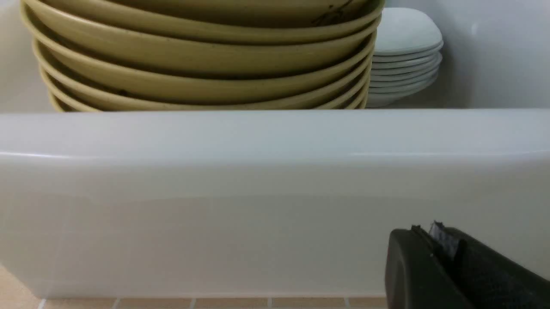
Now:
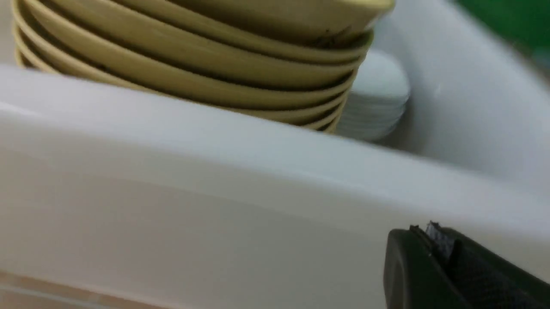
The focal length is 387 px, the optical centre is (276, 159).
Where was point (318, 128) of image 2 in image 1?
[347, 100]
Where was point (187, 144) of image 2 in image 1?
[210, 149]
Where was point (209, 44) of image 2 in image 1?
[213, 47]
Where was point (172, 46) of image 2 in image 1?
[181, 58]
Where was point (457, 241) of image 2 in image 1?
on the gripper
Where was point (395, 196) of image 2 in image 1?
[430, 152]
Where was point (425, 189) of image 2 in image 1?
[463, 137]
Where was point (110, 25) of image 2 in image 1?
[120, 54]
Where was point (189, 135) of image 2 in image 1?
[210, 140]
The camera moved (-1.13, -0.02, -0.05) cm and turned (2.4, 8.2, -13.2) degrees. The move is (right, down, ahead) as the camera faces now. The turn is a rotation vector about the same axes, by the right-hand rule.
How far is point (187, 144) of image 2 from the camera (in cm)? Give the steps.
In image 1: (210, 149)
Lens distortion: small
Corrected for the turn = (210, 149) rotated by (-2.4, -8.2, 13.2) degrees = (154, 143)
Parallax in x = 154 - 187 = -33 px
Pixels from centre = 154 - 276 = -122 px
Depth = (focal length * move right - pixels from centre * move ahead) / parallax = (387 * (-1.13) - (-122) * (-0.05)) / (-33) = (-437.31 - 6.1) / (-33) = -443.41 / (-33) = 13.4 cm
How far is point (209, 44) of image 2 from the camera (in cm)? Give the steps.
In image 1: (213, 47)
Lens distortion: small
Corrected for the turn = (213, 47) rotated by (-2.4, -8.2, 13.2) degrees = (182, 43)
Parallax in x = 182 - 209 = -27 px
Pixels from centre = 182 - 276 = -94 px
Depth = (focal length * move right - pixels from centre * move ahead) / parallax = (387 * (-1.13) - (-94) * (-0.05)) / (-27) = (-437.31 - 4.7) / (-27) = -442.01 / (-27) = 16.4 cm
